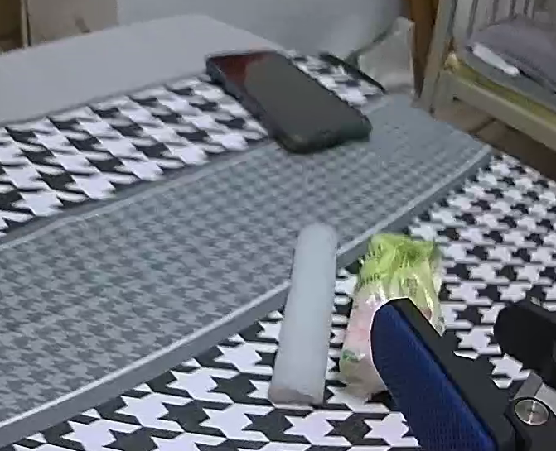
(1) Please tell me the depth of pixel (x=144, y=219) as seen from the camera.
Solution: Approximately 287 millimeters
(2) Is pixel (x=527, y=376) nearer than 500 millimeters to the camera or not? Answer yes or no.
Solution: Yes
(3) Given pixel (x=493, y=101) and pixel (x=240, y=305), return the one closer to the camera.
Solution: Pixel (x=240, y=305)
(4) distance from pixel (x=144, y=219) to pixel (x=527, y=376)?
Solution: Approximately 229 millimeters
